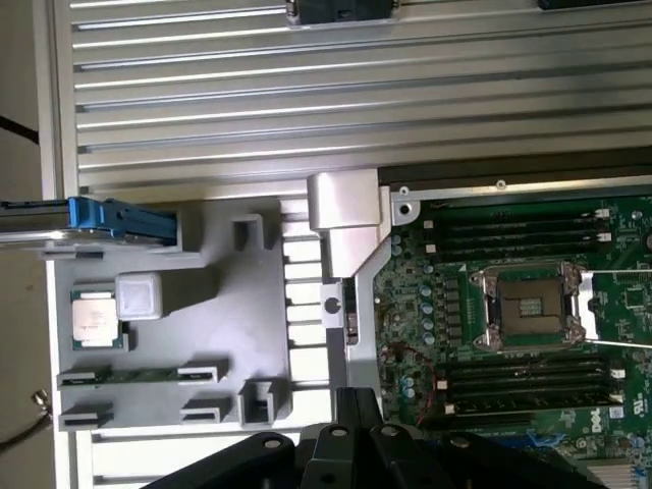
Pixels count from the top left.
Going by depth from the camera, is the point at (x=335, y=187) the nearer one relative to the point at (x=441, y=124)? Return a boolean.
True
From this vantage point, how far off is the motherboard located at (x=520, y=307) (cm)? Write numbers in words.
Thirty-five centimetres.
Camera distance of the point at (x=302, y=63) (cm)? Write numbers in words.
Thirty-eight centimetres.
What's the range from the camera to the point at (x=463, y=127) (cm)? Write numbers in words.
Thirty-eight centimetres.
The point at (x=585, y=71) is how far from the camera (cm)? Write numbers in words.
Thirty-seven centimetres.
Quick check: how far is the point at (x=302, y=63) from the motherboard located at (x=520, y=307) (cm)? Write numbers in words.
Thirty centimetres.
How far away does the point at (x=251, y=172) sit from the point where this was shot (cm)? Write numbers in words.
Thirty-eight centimetres.
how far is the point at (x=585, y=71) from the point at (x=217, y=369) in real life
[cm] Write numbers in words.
Forty-four centimetres.
